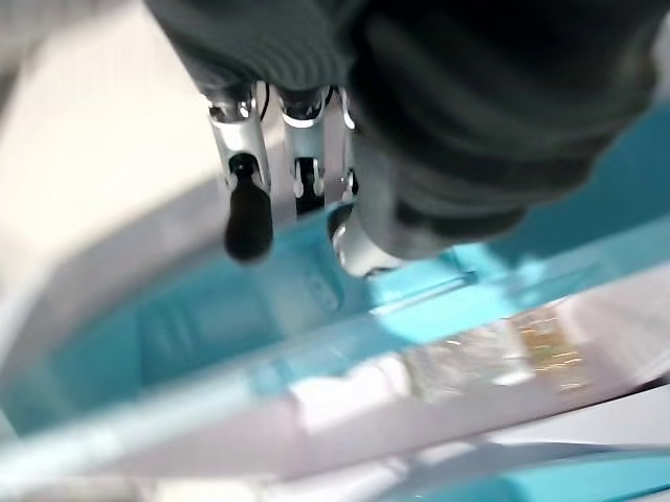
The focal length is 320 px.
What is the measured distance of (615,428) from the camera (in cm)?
26.5

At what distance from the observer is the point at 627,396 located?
0.277 meters

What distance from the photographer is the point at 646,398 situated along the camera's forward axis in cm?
27.0

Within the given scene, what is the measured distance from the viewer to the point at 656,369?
27.7 cm
